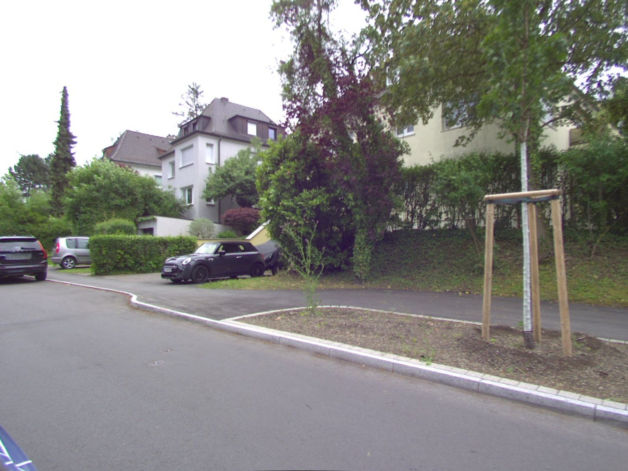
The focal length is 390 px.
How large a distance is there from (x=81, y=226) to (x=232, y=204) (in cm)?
923

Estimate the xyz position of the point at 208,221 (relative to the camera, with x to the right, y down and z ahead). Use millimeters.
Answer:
(-6169, -786, 22620)

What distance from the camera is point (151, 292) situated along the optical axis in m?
11.1

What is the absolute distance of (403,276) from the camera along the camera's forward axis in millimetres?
10961

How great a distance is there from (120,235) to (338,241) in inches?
468

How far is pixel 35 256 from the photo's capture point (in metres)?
14.3

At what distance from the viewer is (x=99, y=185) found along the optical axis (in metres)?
22.8

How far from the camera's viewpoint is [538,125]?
4.86 m

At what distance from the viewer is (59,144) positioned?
131 feet

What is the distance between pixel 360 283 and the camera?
10.9 metres

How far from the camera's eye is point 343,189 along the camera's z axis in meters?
12.7

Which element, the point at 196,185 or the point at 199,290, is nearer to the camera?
the point at 199,290

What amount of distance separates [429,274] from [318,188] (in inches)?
194

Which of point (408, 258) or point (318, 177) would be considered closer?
point (408, 258)

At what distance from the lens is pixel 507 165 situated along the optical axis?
1164 cm

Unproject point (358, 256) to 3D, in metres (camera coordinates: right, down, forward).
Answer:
(1.25, 0.57, 10.98)

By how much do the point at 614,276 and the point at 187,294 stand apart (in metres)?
9.58

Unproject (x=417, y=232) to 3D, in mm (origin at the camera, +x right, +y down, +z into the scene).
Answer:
(3441, -105, 13185)

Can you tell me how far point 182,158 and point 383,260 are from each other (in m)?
22.1

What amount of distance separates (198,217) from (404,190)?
1715cm

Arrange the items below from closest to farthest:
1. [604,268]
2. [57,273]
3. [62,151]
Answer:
[604,268] < [57,273] < [62,151]

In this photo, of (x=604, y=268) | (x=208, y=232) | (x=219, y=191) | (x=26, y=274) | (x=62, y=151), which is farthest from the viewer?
(x=62, y=151)

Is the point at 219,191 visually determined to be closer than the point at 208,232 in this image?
No
